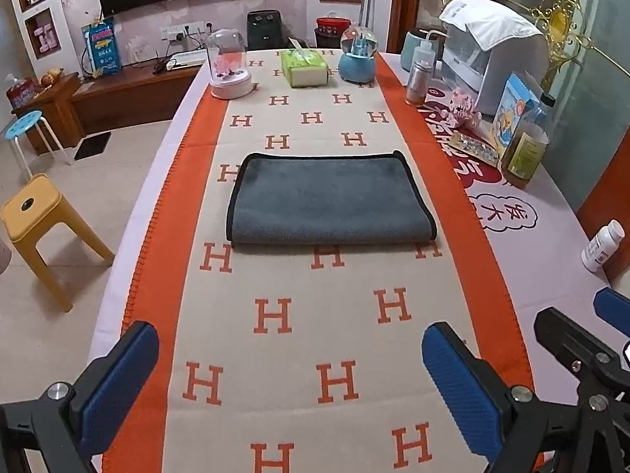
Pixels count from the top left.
Which direction, right or left, would a robot push the yellow stool at (38, 208) to get it to the bottle at (524, 152)?
a) right
b) left
=> a
Direction check: does moving the gray towel at (327, 200) to the bottle at (524, 152) mean going left or right in the image?
a) left
b) right
=> b
Toward the yellow stool at (38, 208): does the bottle at (524, 152) go closer to the camera or farther from the camera?
a) closer
b) farther
=> b
Is the yellow stool at (38, 208) supposed to come closer to the camera or go farther from the camera to get to the gray towel at (327, 200)?
a) farther
b) closer
=> b
